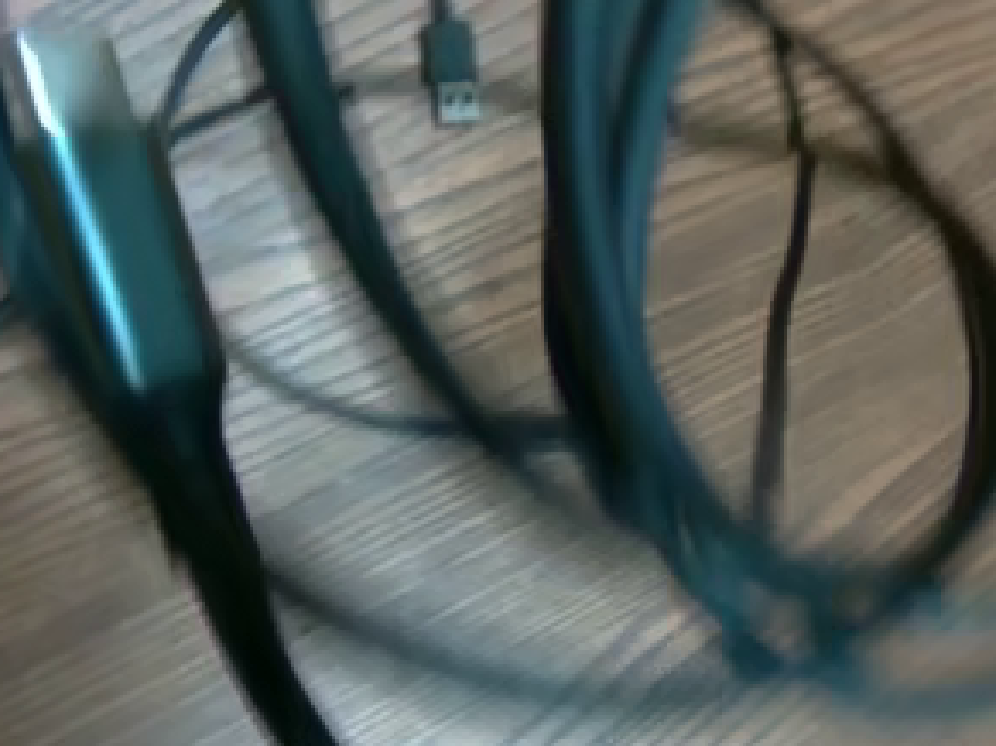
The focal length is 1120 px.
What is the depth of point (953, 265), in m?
0.428
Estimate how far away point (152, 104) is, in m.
0.315
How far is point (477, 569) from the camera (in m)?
0.364
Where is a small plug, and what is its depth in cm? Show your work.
Location: (450, 39)
Endpoints: (446, 18), (455, 123)
Size in pixels = √((455 − 446)² + (123 − 18)²) = 105 px
Physical size ≈ 3.2 cm
Distance from the camera = focal length × physical size ÷ size in pixels = 1120 × 3.2 ÷ 105 = 34.1 cm
